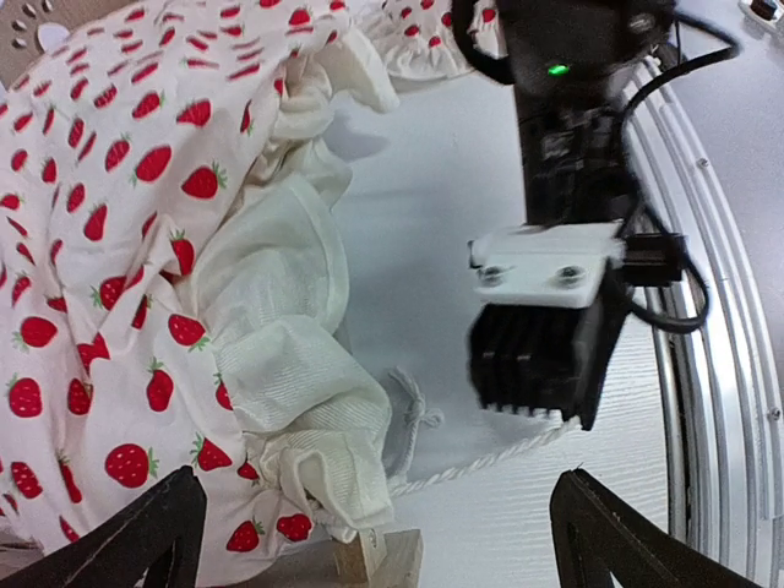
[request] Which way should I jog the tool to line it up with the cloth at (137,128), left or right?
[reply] left
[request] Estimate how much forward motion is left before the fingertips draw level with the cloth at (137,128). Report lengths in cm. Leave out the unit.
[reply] 11.4
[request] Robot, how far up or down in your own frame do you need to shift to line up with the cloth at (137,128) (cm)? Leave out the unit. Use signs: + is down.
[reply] -8.5
